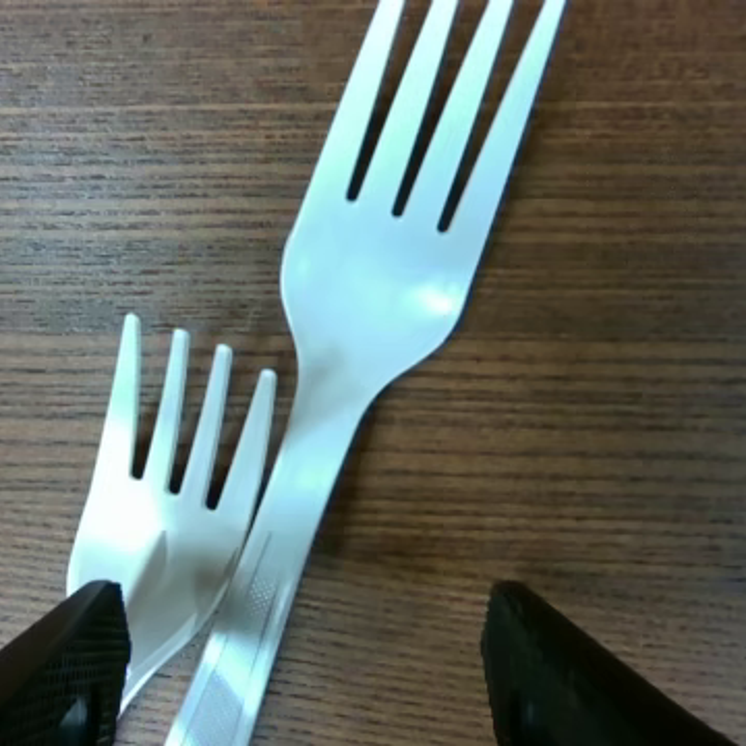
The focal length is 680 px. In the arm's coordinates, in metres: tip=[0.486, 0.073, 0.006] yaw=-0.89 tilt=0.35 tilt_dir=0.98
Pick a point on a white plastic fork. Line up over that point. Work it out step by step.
White plastic fork: at (156, 546)
Going straight down, the gripper lands at: (317, 568)
Gap right in the picture ≈ -0.027 m
Gap up in the picture ≈ 0.004 m
Picture right, in the arm's axes = (cos(yaw), sin(yaw)) = (cos(-0.89), sin(-0.89)) = (0.629, -0.777)
Picture up, in the arm's axes = (-sin(yaw), cos(yaw)) = (0.777, 0.629)
Move = gap right × picture right + gap up × picture up = -0.027 × (0.629, -0.777) + 0.004 × (0.777, 0.629) = (-0.014, 0.023) m
Target = tip + move = (0.486, 0.073) + (-0.014, 0.023) = (0.472, 0.096) m
Distance to move = √((-0.014)² + 0.023²) = 0.027 m
Lined up to begin with (within 0.02 m)? 0.027 ≥ 0.02, so no
